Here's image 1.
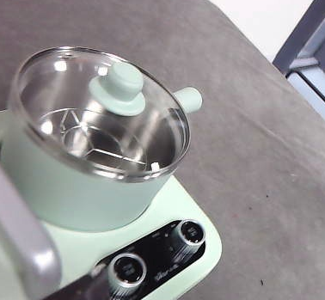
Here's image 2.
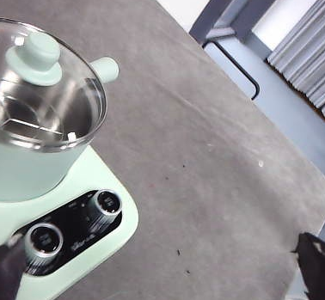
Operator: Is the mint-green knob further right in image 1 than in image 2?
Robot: yes
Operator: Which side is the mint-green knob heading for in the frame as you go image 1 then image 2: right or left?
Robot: left
